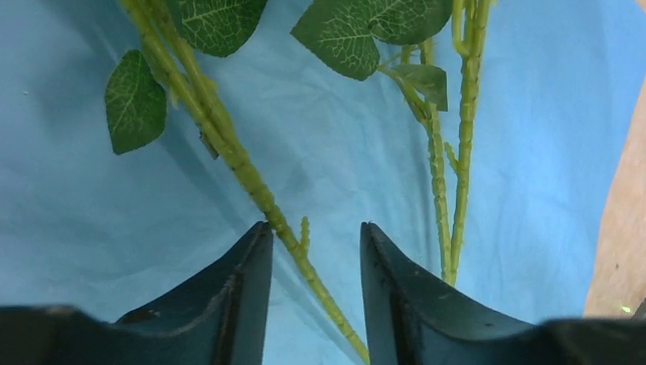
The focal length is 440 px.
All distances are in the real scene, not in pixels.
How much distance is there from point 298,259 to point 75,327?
145 millimetres

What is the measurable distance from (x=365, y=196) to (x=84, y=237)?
0.111m

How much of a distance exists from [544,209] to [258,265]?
233 millimetres

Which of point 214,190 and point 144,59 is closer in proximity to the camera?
point 144,59

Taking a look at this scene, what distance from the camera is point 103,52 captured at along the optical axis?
12.3 centimetres

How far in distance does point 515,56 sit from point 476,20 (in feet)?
0.284

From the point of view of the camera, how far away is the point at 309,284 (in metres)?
0.183

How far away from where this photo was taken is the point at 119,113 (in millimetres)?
111

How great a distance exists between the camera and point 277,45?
0.503 feet

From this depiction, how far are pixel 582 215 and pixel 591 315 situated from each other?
0.353 ft

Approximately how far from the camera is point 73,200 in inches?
5.00

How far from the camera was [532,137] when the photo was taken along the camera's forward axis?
25.6cm

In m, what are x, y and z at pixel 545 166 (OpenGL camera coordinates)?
(0.138, 0.010, -0.270)

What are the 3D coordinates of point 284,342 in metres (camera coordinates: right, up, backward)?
(-0.016, -0.066, -0.181)

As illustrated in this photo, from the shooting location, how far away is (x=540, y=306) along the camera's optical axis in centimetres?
30.2

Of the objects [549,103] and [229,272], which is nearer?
[229,272]

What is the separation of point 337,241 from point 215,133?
0.075m

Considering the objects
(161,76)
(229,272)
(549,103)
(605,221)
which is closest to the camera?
(229,272)

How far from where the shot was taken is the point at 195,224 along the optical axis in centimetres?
15.0

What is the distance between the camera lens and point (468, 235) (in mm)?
241

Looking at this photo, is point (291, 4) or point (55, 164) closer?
point (55, 164)

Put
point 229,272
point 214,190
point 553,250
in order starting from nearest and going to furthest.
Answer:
1. point 229,272
2. point 214,190
3. point 553,250

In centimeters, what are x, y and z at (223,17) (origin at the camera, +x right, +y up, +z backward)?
(-2.7, 4.4, -11.5)
